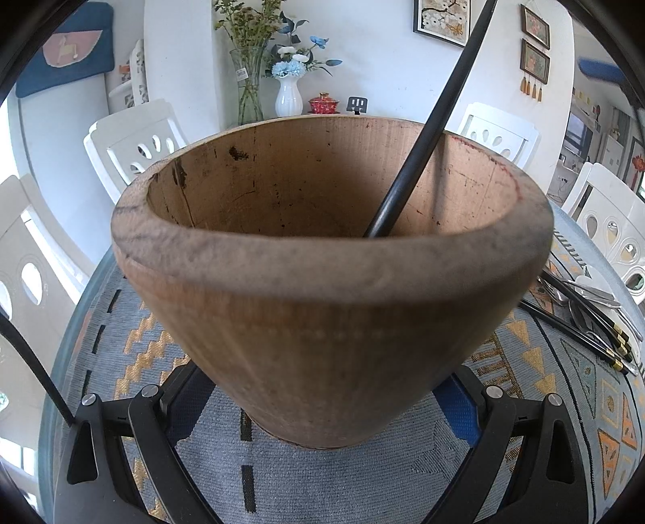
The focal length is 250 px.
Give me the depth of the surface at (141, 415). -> Roughly 5.3 centimeters
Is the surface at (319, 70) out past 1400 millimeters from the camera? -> No
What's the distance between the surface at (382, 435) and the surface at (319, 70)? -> Roughly 98.3 centimeters
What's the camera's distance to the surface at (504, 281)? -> Roughly 3.0 centimeters
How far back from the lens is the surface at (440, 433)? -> Roughly 10.2 centimeters
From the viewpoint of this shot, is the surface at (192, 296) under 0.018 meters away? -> No
